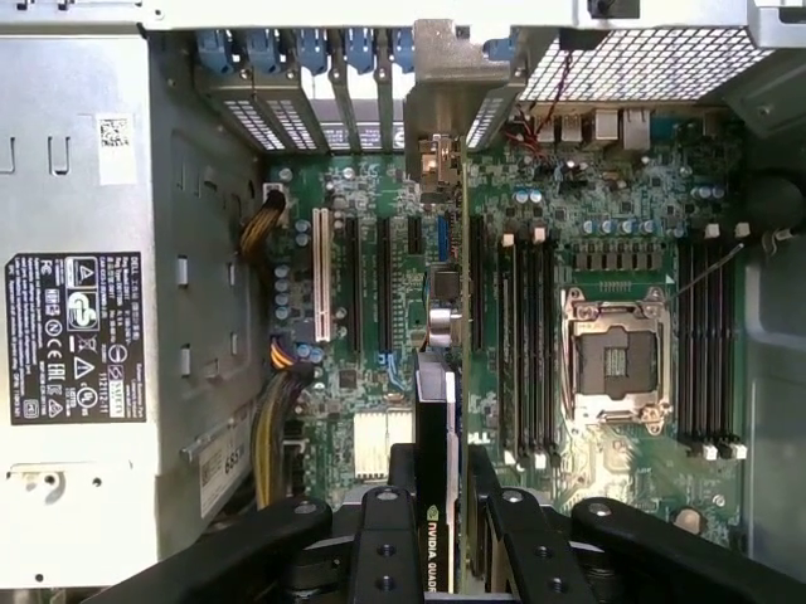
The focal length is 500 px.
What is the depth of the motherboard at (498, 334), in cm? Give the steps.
Actual size ≈ 31.4 cm
Edges: (271, 337), (740, 331)
Size in the image = √((740 − 271)² + (337 − 331)²) = 469 px
Distance = focal length × actual size ÷ size in the image = 500 × 31.4 ÷ 469 = 33.5 cm
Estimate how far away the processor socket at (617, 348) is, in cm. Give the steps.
Actual size ≈ 8.1 cm
Edges: (617, 302), (617, 422)
Size in the image = 422 − 302 = 120 px
Distance = focal length × actual size ÷ size in the image = 500 × 8.1 ÷ 120 = 33.8 cm
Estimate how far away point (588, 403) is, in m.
0.34
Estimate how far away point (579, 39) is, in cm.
19.6
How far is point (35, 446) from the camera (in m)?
0.19
